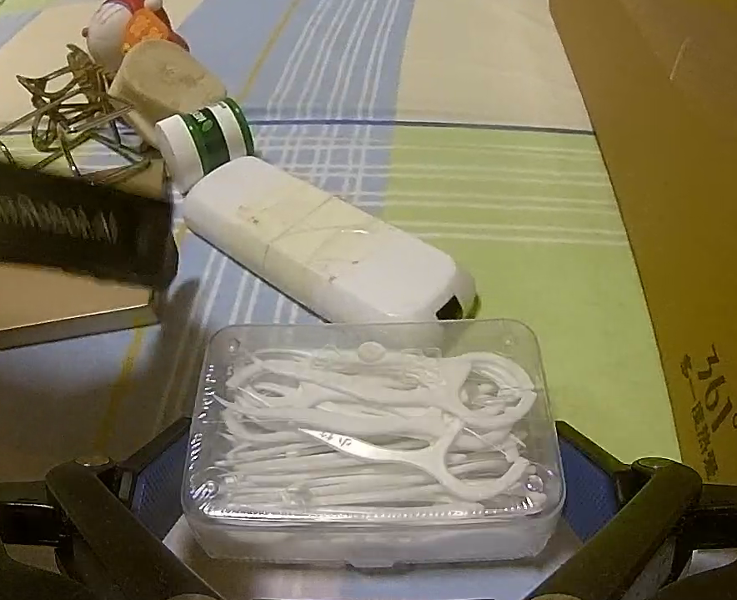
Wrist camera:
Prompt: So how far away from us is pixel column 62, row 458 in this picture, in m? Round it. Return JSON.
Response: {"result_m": 0.17}

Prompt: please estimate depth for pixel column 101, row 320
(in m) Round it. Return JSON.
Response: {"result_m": 0.19}

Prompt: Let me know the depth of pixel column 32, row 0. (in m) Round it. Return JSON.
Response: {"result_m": 0.42}

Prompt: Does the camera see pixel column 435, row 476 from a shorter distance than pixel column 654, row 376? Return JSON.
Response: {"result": true}

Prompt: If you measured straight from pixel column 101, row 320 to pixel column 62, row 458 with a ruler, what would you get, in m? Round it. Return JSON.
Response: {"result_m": 0.05}

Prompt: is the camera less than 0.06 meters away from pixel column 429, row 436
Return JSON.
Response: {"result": false}

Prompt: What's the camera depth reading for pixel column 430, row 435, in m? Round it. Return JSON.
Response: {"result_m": 0.12}

